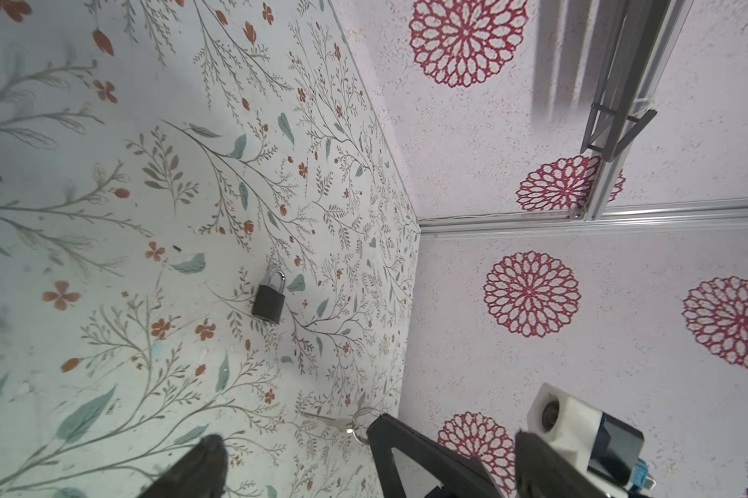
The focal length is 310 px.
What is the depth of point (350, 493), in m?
0.481
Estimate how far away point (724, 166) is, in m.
0.582
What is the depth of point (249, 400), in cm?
29.1
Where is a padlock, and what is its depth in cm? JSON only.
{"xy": [269, 297], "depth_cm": 29.9}
